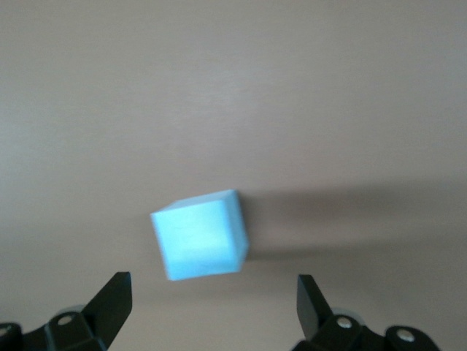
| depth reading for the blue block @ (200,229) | 8.8 inches. |
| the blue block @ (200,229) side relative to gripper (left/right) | Left. |
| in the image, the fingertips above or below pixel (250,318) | Above. |
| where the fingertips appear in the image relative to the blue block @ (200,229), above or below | Below. |
